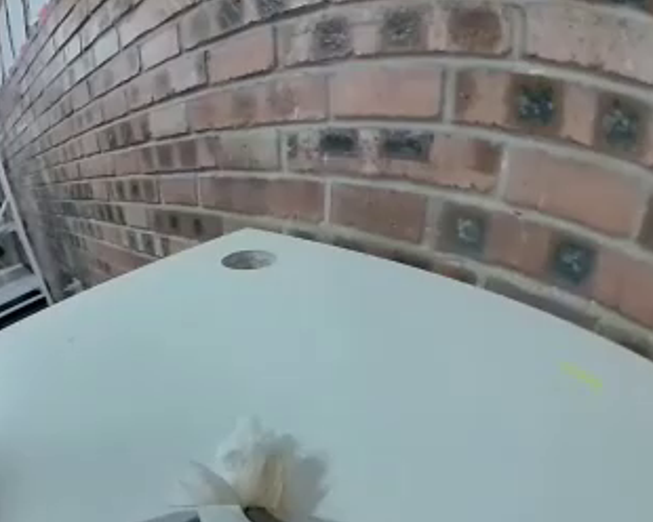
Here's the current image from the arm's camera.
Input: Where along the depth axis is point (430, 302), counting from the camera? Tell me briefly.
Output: Somewhere near 27.4 cm.
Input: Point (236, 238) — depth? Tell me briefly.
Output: About 40.8 cm.
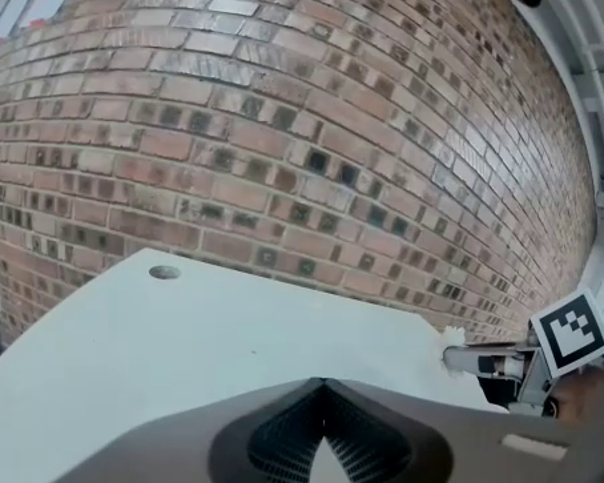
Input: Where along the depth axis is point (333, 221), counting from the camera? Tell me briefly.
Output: Somewhere near 47.4 cm.
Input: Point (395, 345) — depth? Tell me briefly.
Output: About 34.2 cm.
